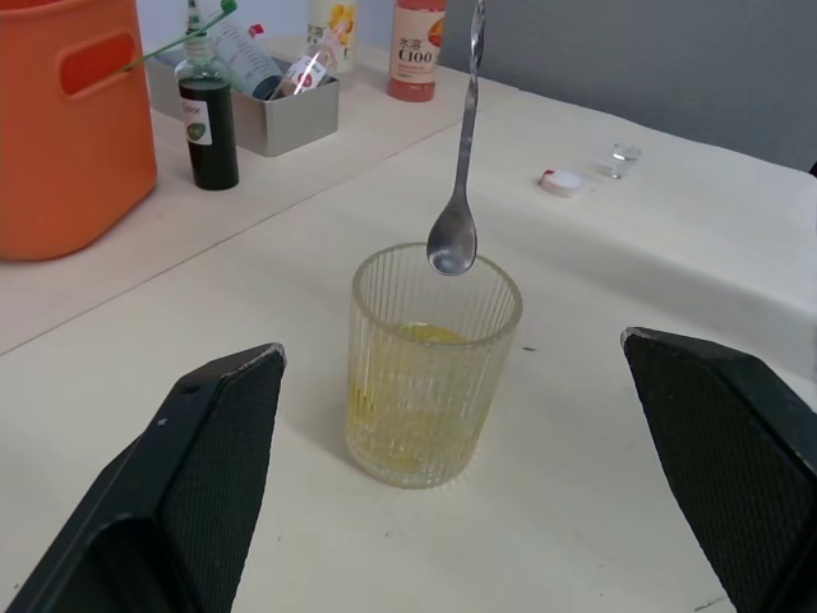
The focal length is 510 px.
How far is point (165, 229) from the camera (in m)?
0.381
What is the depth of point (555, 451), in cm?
26.1
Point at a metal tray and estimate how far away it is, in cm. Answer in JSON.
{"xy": [276, 114], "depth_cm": 46.6}
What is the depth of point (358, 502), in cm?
23.0
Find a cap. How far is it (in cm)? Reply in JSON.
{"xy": [558, 180], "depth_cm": 49.3}
